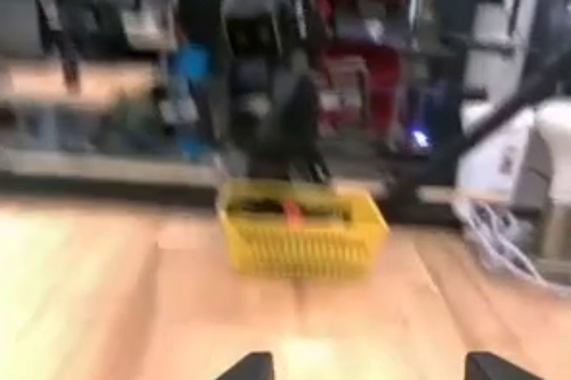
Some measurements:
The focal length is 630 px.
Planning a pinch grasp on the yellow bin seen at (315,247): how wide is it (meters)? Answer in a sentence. The yellow bin seen at (315,247) is approximately 0.147 m in width.
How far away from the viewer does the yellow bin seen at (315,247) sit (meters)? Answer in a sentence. The yellow bin seen at (315,247) is at a depth of 0.578 m.
